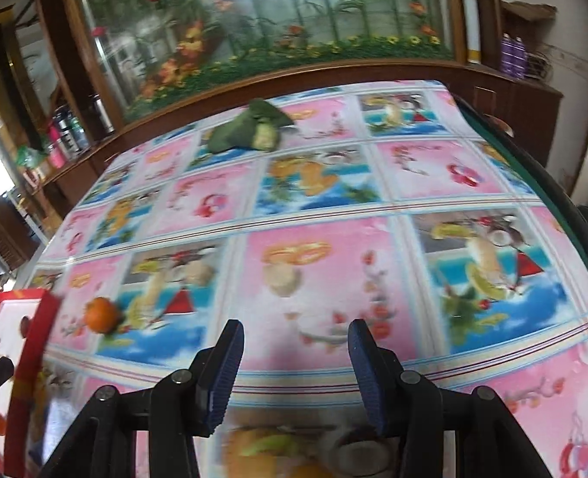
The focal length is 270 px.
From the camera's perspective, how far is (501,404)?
0.051 meters

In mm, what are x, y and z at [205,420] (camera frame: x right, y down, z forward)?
(-26, 51, 60)

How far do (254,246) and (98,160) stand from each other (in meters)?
1.511

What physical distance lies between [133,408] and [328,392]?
0.109m

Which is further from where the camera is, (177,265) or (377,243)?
(177,265)

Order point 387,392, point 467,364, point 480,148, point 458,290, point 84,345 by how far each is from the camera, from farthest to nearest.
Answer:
point 480,148
point 84,345
point 458,290
point 467,364
point 387,392

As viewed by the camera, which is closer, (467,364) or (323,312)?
(467,364)

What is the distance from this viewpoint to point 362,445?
0.107 metres

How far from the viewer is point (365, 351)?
0.288ft

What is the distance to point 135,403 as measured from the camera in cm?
6.2

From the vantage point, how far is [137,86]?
109.2 centimetres

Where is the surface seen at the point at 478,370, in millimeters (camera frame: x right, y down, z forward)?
(112, 77, 118)

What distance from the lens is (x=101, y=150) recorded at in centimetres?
116.3

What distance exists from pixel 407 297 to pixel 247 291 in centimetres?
11.9

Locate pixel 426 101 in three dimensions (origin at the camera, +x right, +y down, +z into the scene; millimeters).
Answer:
(226, -242, 375)

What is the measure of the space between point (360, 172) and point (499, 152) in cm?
21.7

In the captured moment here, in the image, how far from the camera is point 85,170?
3.816 ft

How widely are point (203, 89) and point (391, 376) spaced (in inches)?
54.01

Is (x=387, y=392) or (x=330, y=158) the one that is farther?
(x=330, y=158)

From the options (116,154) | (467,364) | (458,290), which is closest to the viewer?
(467,364)

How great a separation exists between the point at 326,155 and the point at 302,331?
233mm

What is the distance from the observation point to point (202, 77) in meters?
1.083

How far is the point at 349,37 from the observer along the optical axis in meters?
0.951
